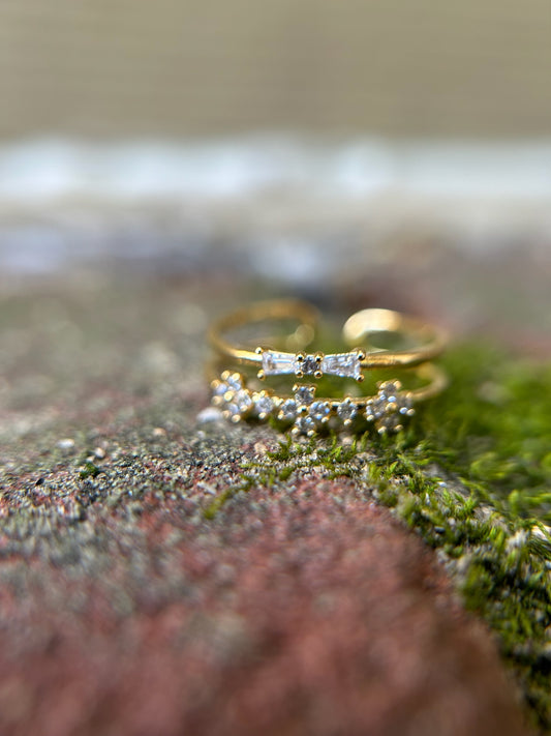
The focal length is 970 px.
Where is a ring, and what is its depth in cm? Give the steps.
Pixel: (325, 409)
Edges: (215, 405), (447, 384)
Size in the image = sqrt((447 - 215)^2 + (405 - 384)^2) = 233 px
Physical size ≈ 1.7 cm
Distance from the camera = focal length * physical size / size in the image = 970 * 1.7 / 233 = 7.1 cm
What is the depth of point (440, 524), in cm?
6.0
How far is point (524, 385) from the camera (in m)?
0.085
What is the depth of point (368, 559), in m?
0.056
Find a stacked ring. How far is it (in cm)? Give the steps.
Pixel: (320, 364)
Edges: (209, 369), (445, 375)
Size in the image = sqrt((445 - 209)^2 + (375 - 369)^2) = 236 px
Physical size ≈ 1.8 cm
Distance from the camera = focal length * physical size / size in the image = 970 * 1.8 / 236 = 7.4 cm
